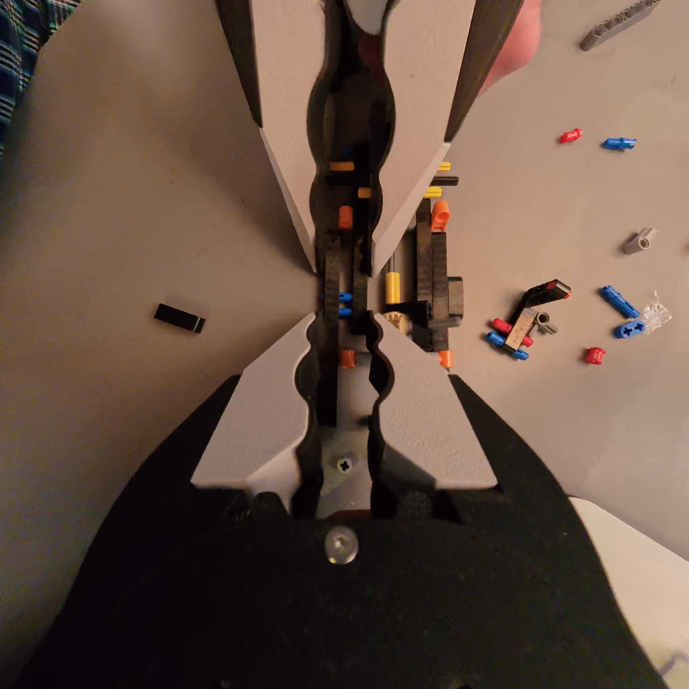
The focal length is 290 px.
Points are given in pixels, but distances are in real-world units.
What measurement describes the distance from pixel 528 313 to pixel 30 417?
0.260 meters

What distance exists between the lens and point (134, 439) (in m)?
0.145

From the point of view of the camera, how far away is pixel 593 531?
155 mm

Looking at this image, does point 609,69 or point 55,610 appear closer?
point 55,610

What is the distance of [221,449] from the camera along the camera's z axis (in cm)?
6.9

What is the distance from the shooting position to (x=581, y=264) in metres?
0.170

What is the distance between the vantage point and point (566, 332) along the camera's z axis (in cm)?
16.6

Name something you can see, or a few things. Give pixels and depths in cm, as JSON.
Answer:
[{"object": "red bush", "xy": [593, 355], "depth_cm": 16.0}, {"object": "small black bent sub-assembly", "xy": [522, 324], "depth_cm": 15.7}, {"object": "short black beam", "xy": [179, 317], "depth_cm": 14.5}, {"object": "assembly", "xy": [440, 283], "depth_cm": 15.2}, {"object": "grey connector", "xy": [639, 242], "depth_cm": 16.4}]

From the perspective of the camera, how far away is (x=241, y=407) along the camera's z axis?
8.1cm

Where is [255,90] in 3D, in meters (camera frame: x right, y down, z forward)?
(-0.032, -0.093, 0.105)

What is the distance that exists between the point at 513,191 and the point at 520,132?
3.7 cm

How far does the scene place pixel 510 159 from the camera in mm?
171

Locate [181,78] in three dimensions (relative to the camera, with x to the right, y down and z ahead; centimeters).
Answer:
(-9.1, -14.8, 16.1)

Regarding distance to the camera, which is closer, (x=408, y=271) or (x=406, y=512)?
(x=406, y=512)

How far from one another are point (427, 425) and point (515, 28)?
14.1 centimetres

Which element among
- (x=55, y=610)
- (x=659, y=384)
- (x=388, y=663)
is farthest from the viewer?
(x=659, y=384)

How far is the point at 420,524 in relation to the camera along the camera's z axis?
5.2 centimetres

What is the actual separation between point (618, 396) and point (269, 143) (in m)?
0.222
